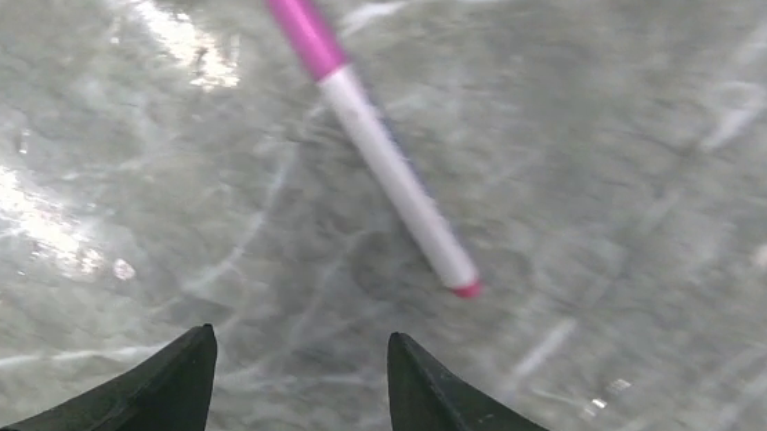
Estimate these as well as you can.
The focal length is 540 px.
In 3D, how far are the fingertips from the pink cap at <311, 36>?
about 95 mm

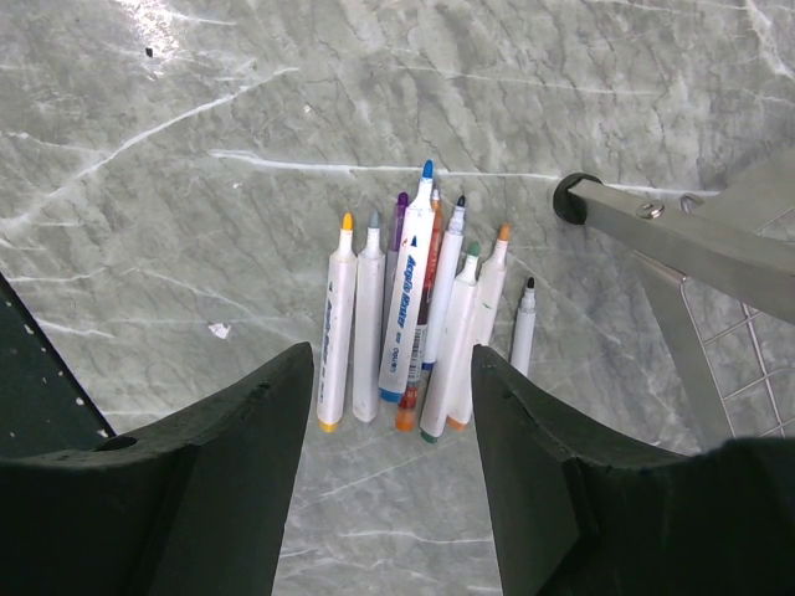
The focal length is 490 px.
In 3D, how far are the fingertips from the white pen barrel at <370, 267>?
about 78 mm

